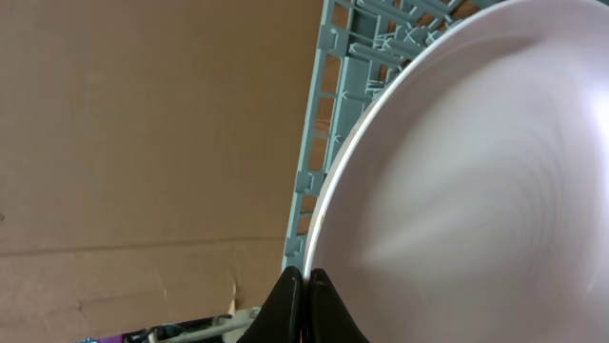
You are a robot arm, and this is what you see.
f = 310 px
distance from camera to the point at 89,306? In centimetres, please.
44.8 cm
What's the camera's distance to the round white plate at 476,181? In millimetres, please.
131 mm
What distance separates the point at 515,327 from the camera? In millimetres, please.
151 mm
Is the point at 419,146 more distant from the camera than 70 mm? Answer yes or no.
Yes
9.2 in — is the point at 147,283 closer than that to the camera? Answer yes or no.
No
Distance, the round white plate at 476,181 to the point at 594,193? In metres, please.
0.069 m
